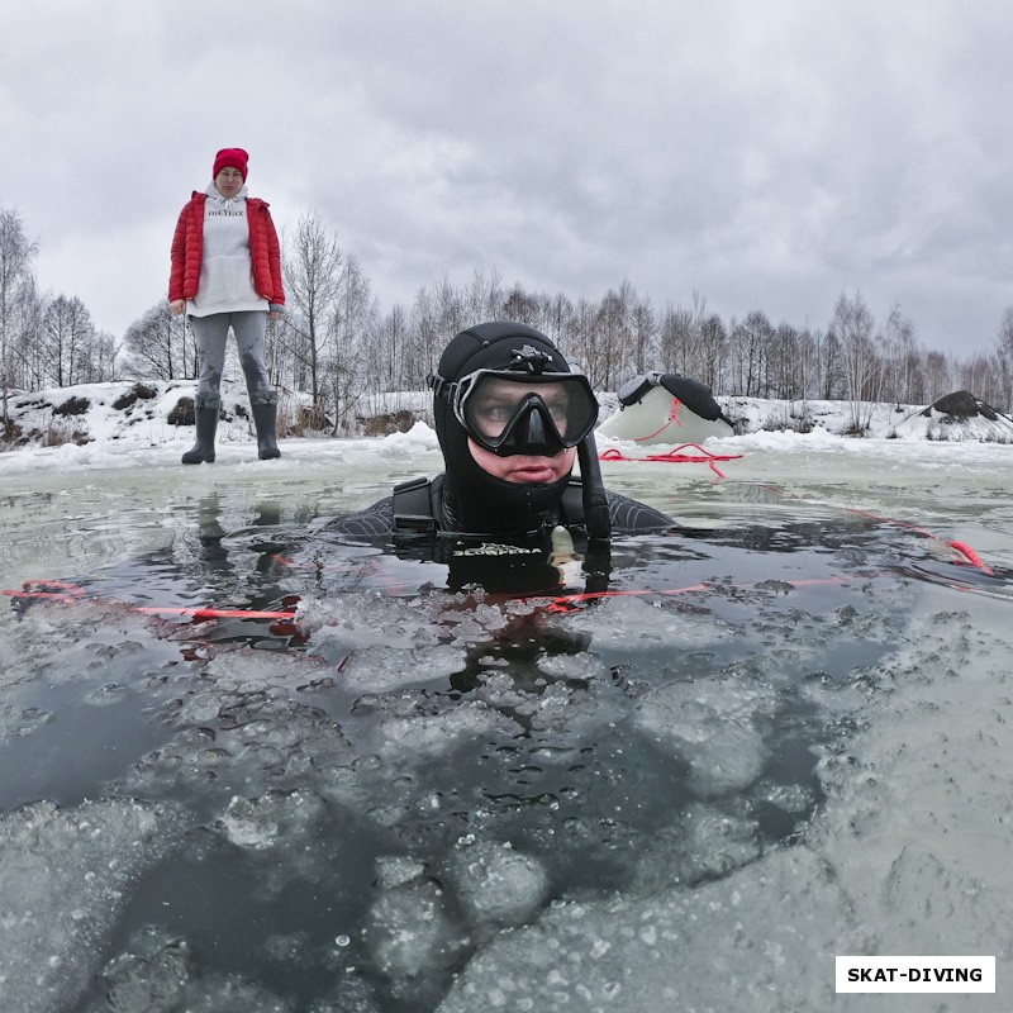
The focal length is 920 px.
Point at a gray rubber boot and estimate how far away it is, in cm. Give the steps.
Position in the image: (203, 436)
Edge pixels: (196, 464), (210, 405)
Apparent size = sqrt((210 - 196)^2 + (464 - 405)^2) = 61 px
Physical size: about 32.4 cm
Depth = focal length * physical size / apparent size = 920 * 32.4 / 61 = 488.7 cm
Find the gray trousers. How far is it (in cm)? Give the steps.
Position in the image: (217, 355)
Edge pixels: (227, 313), (251, 403)
Apparent size = sqrt((251 - 227)^2 + (403 - 313)^2) = 93 px
Physical size: about 49.4 cm
Depth = focal length * physical size / apparent size = 920 * 49.4 / 93 = 488.7 cm
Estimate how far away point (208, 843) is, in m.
1.465
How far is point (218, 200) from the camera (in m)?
4.727
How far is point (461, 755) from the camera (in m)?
1.598
